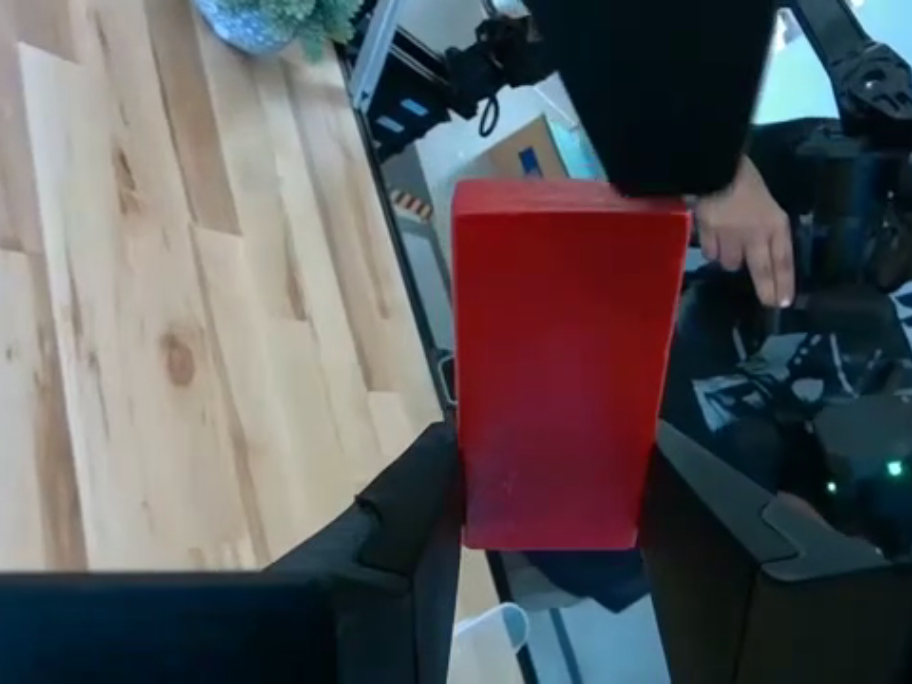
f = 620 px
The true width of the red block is 1.2 in.
